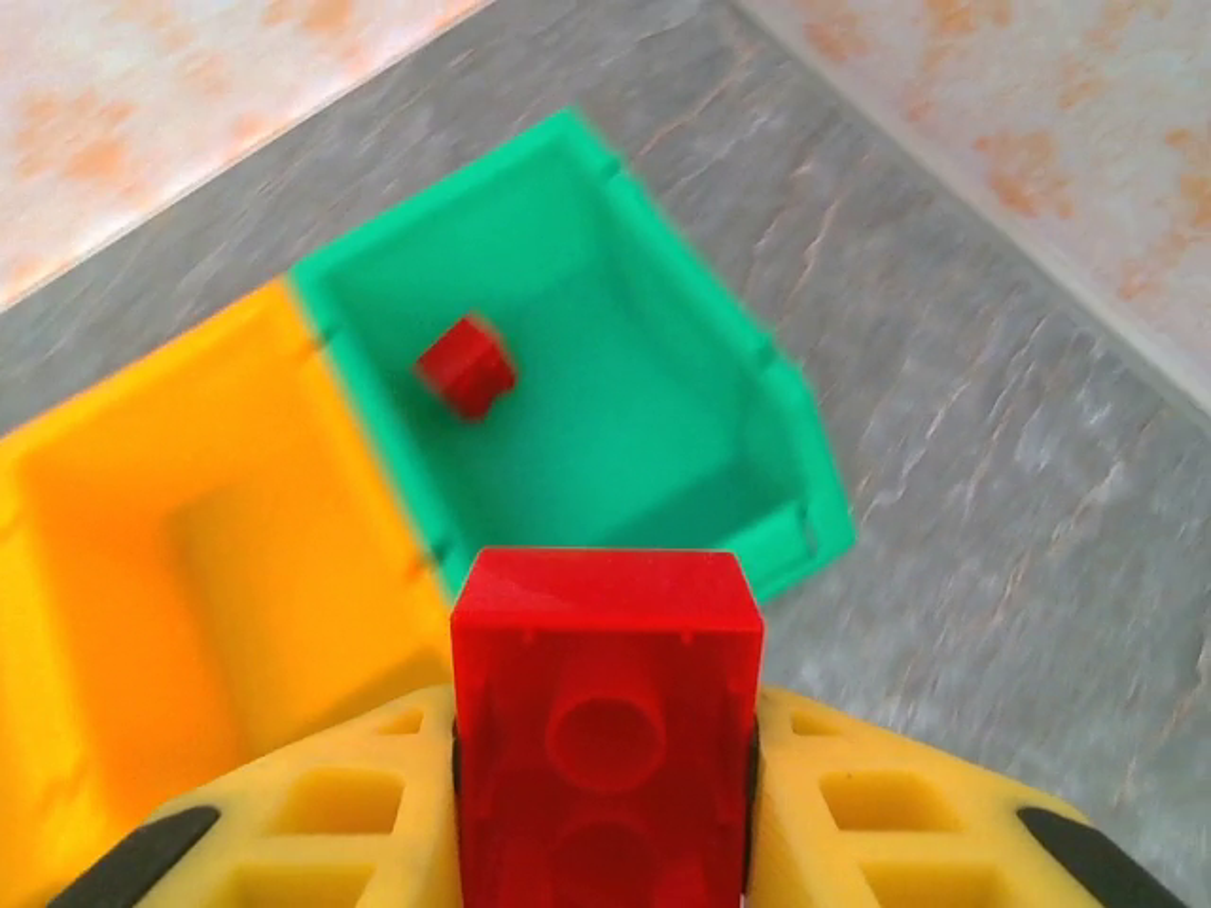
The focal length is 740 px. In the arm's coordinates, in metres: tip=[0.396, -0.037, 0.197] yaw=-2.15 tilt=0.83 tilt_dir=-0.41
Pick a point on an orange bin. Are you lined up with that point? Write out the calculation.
Orange bin: at (171, 551)
Spot straight below the gripper: (616, 725)
Offset right in the picture ≈ -0.219 m
Offset up in the picture ≈ 0.067 m
Picture right, in the arm's axes = (cos(yaw), sin(yaw)) = (cos(-2.15), sin(-2.15)) = (-0.547, -0.837)
Picture up, in the arm's axes = (-sin(yaw), cos(yaw)) = (0.837, -0.547)
Move = offset right × picture right + offset up × picture up = -0.219 × (-0.547, -0.837) + 0.067 × (0.837, -0.547) = (0.176, 0.147) m
Target = tip + move = (0.396, -0.037) + (0.176, 0.147) = (0.572, 0.110) m
Length of the move = √(0.176² + 0.147²) = 0.229 m
Lined up (within 0.02 m)? 0.229 ≥ 0.02, so no
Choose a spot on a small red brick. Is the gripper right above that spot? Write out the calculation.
Small red brick: at (466, 364)
Spot straight below the gripper: (616, 725)
Offset right in the picture ≈ -0.086 m
Offset up in the picture ≈ 0.132 m
Picture right, in the arm's axes = (cos(yaw), sin(yaw)) = (cos(-2.15), sin(-2.15)) = (-0.547, -0.837)
Picture up, in the arm's axes = (-sin(yaw), cos(yaw)) = (0.837, -0.547)
Move = offset right × picture right + offset up × picture up = -0.086 × (-0.547, -0.837) + 0.132 × (0.837, -0.547) = (0.158, 0.000) m
Target = tip + move = (0.396, -0.037) + (0.158, 0.000) = (0.554, -0.037) m
Length of the move = √(0.158² + 0.000²) = 0.158 m
Lined up (within 0.02 m)? 0.158 ≥ 0.02, so no
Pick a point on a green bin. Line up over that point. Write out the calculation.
Green bin: at (625, 407)
Spot straight below the gripper: (616, 725)
Offset right in the picture ≈ -0.028 m
Offset up in the picture ≈ 0.124 m
Picture right, in the arm's axes = (cos(yaw), sin(yaw)) = (cos(-2.15), sin(-2.15)) = (-0.547, -0.837)
Picture up, in the arm's axes = (-sin(yaw), cos(yaw)) = (0.837, -0.547)
Move = offset right × picture right + offset up × picture up = -0.028 × (-0.547, -0.837) + 0.124 × (0.837, -0.547) = (0.119, -0.044) m
Target = tip + move = (0.396, -0.037) + (0.119, -0.044) = (0.515, -0.081) m
Length of the move = √(0.119² + (-0.044)²) = 0.127 m
Already lined up (within 0.02 m)? 0.127 ≥ 0.02, so no
